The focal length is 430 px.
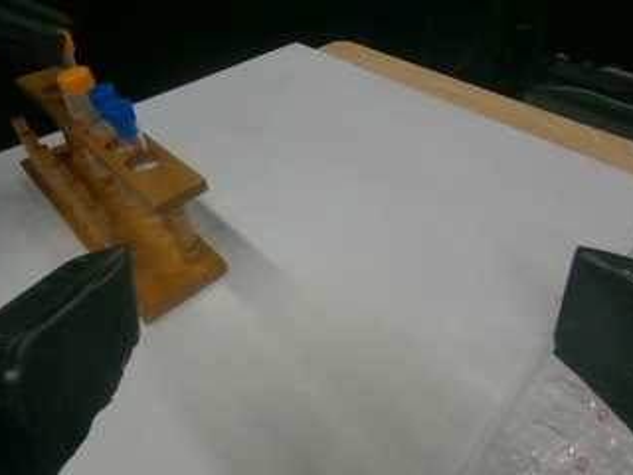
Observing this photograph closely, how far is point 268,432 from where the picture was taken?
23.4cm

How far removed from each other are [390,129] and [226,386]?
12.40 inches

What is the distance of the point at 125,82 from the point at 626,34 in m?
1.960

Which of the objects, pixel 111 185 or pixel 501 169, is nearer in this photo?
pixel 111 185

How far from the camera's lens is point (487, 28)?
1.454 meters

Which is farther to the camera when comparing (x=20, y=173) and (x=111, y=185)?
(x=20, y=173)

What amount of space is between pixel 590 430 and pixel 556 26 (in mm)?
1756

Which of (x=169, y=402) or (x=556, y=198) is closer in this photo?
(x=169, y=402)

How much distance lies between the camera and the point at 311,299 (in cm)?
29.9

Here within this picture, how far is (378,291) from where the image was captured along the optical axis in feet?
0.995

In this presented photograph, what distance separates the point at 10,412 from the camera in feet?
0.172

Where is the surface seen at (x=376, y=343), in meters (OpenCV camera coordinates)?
(0.038, 0.067, 0.274)

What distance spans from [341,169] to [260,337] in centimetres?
19.2

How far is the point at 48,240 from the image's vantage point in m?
0.340

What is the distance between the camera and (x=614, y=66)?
73.76 inches

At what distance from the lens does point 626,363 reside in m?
0.072

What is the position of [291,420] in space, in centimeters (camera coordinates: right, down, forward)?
(-1.4, 10.2, 23.9)

